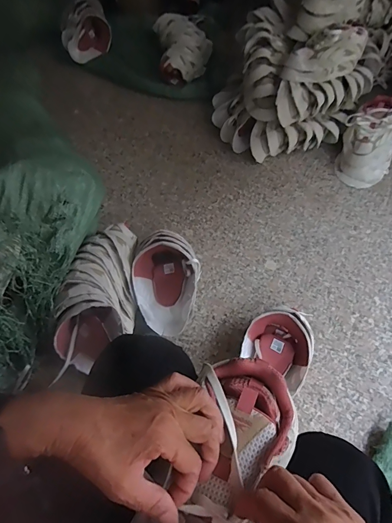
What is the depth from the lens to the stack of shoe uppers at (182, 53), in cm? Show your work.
Opposite edges: (175, 13), (175, 85)
True size parallel to the image plane ≈ 29.4 cm
Size in pixels = 85 − 13 = 72 px
Focal length ≈ 350 px
Distance from the camera = focal length × true size / size in pixels = 350 × 29.4 / 72 = 142.9 cm
